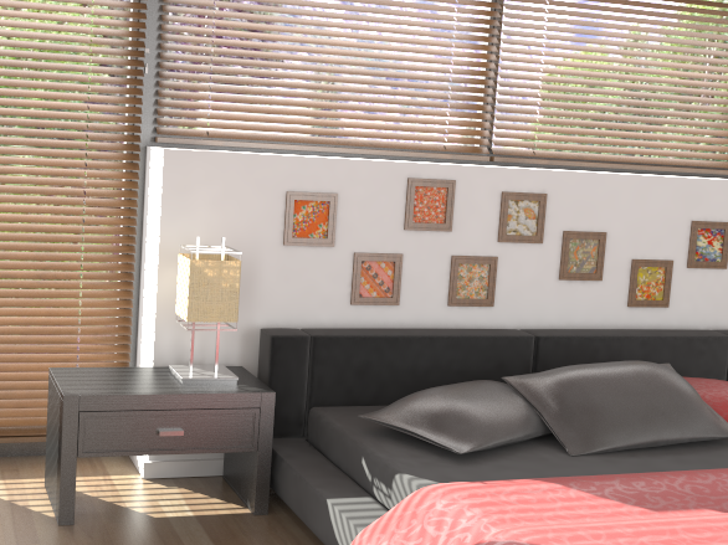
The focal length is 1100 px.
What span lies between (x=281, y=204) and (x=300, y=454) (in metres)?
0.92

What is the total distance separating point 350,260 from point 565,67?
1.39 m

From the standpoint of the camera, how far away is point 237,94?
4268 mm

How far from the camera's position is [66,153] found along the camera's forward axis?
3.99 metres

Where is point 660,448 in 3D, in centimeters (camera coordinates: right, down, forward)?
(99, 59, 379)

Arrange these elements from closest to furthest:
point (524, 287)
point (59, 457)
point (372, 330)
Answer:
point (59, 457) → point (372, 330) → point (524, 287)

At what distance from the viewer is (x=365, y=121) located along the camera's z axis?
14.7ft

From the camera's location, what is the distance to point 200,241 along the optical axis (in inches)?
155

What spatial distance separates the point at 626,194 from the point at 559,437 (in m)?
1.35

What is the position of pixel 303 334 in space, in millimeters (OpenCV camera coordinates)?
(-218, 223, 3961)

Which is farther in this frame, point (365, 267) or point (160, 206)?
point (365, 267)

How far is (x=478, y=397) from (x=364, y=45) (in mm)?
1526

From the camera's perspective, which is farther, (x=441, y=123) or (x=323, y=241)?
(x=441, y=123)

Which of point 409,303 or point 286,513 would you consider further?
point 409,303

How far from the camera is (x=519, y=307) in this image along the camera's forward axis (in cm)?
449

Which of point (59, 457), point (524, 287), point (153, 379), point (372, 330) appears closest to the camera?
point (59, 457)

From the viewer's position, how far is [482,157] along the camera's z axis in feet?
15.2

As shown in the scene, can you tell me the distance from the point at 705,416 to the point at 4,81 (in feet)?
8.95

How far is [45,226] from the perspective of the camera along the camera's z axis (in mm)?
4002

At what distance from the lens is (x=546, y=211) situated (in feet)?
14.7

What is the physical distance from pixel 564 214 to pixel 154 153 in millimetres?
1668

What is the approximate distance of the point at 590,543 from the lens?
2.68 m

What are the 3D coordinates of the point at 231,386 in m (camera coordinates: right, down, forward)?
(-0.45, 0.38, 3.69)
